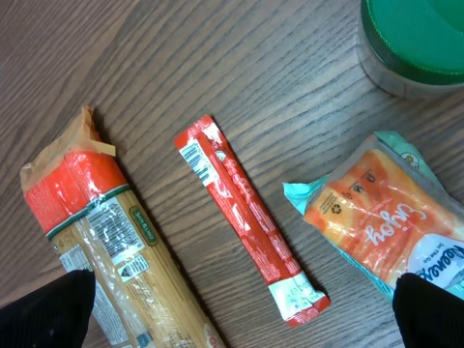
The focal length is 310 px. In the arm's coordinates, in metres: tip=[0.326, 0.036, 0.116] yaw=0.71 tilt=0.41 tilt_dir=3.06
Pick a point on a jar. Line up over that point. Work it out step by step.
Jar: at (457, 43)
Spot straight below the gripper: (295, 206)
Gap right in the image ~ 0.062 m
Gap up in the image ~ 0.076 m
Image right, in the arm's axes = (cos(yaw), sin(yaw)) = (cos(0.71), sin(0.71)) = (0.758, 0.652)
Image up, in the arm's axes = (-sin(yaw), cos(yaw)) = (-0.652, 0.758)
Move = gap right * image right + gap up * image up = 0.062 * (0.758, 0.652) + 0.076 * (-0.652, 0.758) = (-0.003, 0.098) m
Target = tip + move = (0.326, 0.036) + (-0.003, 0.098) = (0.323, 0.134) m
Distance to move = sqrt((-0.003)**2 + 0.098**2) = 0.098 m
Lined up before the move (within 0.02 m)? 0.098 >= 0.02, so no
